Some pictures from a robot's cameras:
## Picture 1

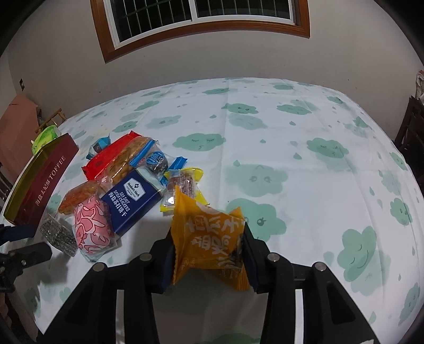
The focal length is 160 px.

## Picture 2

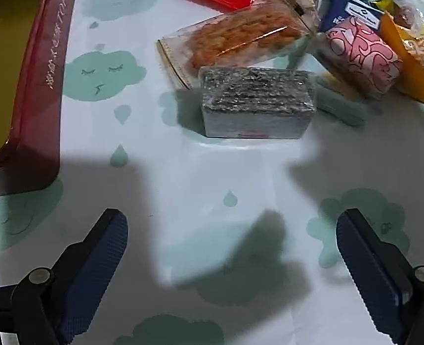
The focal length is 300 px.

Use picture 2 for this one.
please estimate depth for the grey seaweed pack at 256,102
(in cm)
roughly 14.6cm
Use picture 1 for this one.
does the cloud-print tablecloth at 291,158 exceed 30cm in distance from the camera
no
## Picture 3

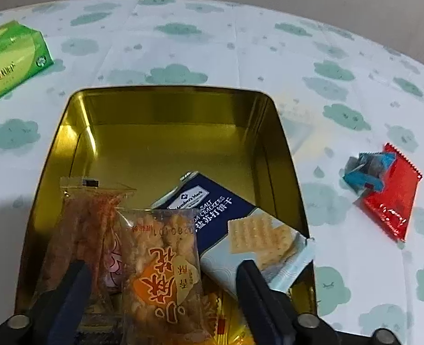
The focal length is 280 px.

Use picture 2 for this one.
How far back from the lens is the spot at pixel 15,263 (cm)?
roughly 15.3cm
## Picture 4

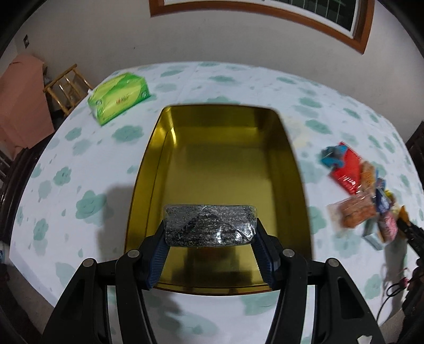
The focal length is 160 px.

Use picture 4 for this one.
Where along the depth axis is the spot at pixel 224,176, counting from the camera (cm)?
roughly 21.8cm
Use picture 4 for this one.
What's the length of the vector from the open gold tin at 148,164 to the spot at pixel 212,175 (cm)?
roughly 8.4cm
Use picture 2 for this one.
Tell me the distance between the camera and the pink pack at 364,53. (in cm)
roughly 15.0cm
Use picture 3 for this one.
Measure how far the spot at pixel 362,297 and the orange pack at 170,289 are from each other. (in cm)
roughly 16.9cm
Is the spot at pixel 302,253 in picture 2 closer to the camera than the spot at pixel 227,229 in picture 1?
no
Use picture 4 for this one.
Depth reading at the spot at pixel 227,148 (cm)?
roughly 24.2cm
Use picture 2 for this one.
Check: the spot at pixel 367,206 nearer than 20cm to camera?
yes
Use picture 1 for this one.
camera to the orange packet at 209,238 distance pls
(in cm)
roughly 9.9cm
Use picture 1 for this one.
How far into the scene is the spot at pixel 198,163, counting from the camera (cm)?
roughly 18.9cm
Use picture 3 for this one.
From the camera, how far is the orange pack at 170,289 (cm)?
roughly 13.4cm
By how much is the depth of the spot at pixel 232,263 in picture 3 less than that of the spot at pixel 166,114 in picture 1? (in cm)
14.3cm
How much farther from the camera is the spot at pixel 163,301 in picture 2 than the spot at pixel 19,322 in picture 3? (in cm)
8.9cm
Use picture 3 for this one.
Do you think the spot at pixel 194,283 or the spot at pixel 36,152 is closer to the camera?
the spot at pixel 194,283
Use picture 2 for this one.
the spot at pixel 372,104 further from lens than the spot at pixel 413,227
yes
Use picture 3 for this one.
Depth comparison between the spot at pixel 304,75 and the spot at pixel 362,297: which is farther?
the spot at pixel 304,75
